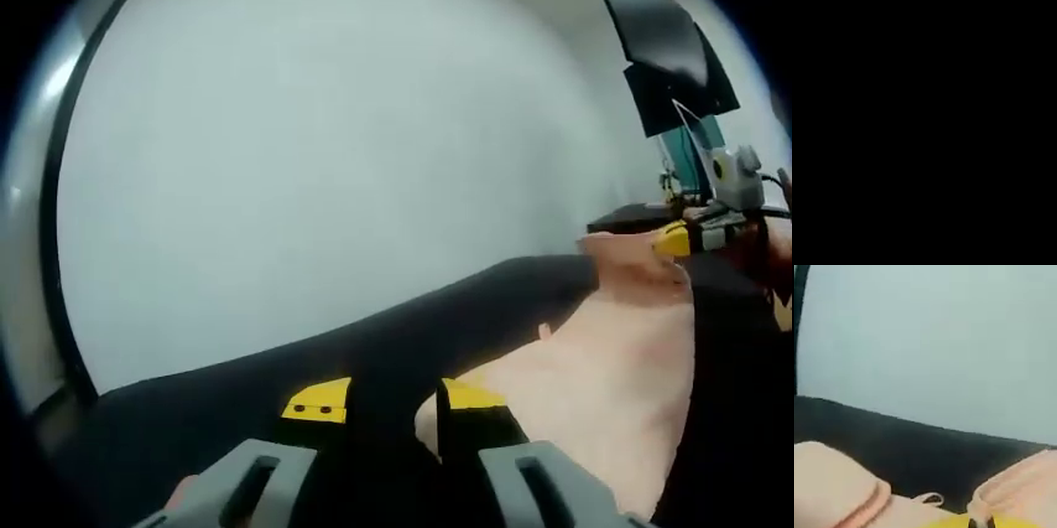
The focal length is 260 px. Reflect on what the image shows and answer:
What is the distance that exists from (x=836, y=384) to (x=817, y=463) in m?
0.594

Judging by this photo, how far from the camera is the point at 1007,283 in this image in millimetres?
539

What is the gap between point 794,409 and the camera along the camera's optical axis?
685mm

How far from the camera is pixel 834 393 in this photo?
84.6cm

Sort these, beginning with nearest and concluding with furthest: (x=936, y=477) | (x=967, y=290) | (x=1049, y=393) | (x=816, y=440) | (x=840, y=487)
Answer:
(x=840, y=487)
(x=936, y=477)
(x=816, y=440)
(x=1049, y=393)
(x=967, y=290)

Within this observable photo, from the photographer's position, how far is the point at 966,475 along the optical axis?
0.350 m

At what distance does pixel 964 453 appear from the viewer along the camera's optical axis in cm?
44.8

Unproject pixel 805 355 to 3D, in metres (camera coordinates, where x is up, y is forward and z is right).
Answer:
(0.156, 0.919, -0.479)

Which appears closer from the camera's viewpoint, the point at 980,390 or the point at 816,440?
the point at 816,440

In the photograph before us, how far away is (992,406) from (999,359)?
4.44 inches

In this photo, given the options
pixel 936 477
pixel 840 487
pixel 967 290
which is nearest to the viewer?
pixel 840 487

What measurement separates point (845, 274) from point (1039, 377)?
0.715 metres

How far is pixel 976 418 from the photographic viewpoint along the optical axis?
1.994ft

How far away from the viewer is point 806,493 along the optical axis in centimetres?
22.7

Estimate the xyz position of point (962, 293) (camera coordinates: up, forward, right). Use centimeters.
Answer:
(25.7, 59.5, 8.4)

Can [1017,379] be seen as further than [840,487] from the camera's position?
Yes

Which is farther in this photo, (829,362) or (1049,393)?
(829,362)

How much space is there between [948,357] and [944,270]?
0.772 feet

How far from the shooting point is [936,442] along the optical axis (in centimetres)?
50.7

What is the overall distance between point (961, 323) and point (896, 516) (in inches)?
19.26

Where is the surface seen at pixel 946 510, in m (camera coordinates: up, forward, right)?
(-0.121, 0.254, 0.017)

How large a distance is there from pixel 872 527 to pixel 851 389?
0.637m

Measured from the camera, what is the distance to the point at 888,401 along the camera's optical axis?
0.733 meters
